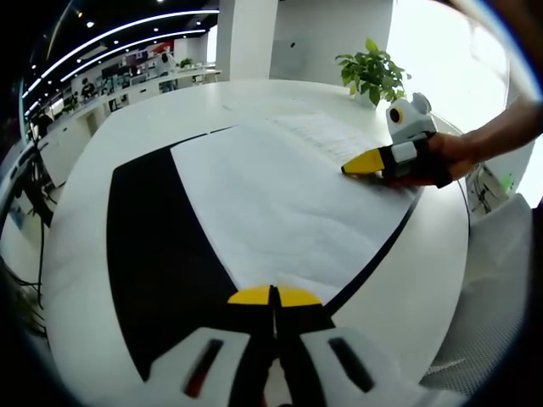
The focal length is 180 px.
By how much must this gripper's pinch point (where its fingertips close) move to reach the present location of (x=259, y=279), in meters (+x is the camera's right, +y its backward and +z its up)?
(-0.014, -0.009, 0.002)

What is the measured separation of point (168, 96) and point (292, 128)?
0.663m

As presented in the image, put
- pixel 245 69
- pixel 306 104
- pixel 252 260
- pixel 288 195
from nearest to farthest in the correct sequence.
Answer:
pixel 252 260 → pixel 288 195 → pixel 306 104 → pixel 245 69

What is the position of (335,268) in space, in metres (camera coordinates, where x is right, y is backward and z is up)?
(0.051, -0.134, -0.053)

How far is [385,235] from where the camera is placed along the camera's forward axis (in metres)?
0.158

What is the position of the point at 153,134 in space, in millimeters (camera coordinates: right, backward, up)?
(-253, -292, 145)

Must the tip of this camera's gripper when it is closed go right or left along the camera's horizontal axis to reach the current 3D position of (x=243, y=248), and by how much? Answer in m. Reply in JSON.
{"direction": "left", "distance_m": 0.028}

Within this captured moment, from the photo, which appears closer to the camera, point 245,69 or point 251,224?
point 251,224

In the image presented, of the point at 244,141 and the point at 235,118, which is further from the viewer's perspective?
the point at 235,118

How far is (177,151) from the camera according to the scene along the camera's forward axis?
242mm

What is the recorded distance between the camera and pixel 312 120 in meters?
0.360

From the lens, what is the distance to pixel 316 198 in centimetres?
18.6

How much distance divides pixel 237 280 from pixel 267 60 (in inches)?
125.59

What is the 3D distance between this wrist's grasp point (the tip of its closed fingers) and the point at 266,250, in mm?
35

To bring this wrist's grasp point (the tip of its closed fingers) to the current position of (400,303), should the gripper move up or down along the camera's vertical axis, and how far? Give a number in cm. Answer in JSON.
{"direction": "down", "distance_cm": 3.2}

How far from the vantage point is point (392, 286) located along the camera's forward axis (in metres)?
0.126

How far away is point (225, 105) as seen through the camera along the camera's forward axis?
0.427 metres

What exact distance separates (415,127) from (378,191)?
4.35 inches

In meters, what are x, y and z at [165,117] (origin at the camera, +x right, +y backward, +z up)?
(-0.286, -0.368, 0.227)

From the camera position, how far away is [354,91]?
0.801 meters

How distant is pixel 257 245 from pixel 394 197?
0.185 metres

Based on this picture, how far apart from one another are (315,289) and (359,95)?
0.916 metres

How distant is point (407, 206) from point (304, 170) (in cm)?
15.0

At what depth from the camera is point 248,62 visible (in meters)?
2.091

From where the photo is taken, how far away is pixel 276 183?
199mm

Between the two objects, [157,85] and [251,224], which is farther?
[157,85]

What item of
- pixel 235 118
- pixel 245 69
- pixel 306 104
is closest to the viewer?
pixel 235 118
